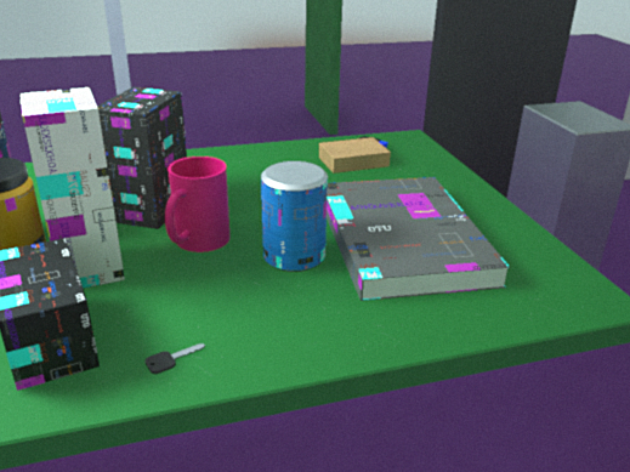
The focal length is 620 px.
Report the point-to-point distance between the key located at (168, 359) and the book located at (409, 239).
Roughly 31.3cm
What's farther from the viewpoint: the book located at (409, 239) or the spot at (9, 206)?
The book located at (409, 239)
farther from camera: the key located at (168, 359) or the can located at (294, 215)?
The can
Tell me if the spot at (54, 166) is farther away than the mug located at (198, 204).
No
Relative to the camera, is the spot at (96, 299) farther off than the spot at (52, 391)?
Yes
